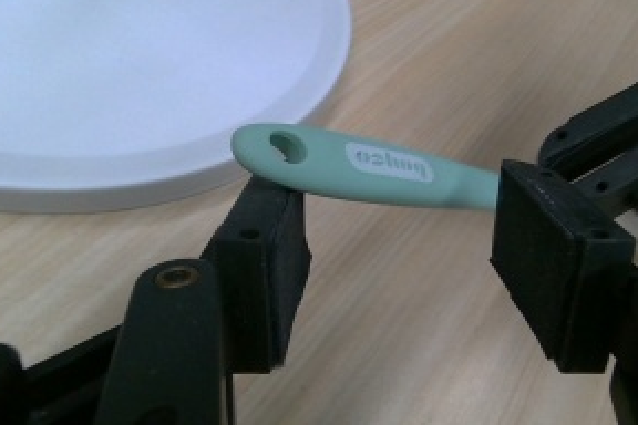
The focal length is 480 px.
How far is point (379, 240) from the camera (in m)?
0.172
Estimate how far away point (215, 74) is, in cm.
17.3
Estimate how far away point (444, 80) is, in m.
0.231
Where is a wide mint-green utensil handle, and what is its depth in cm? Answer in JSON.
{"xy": [326, 162], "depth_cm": 9.3}
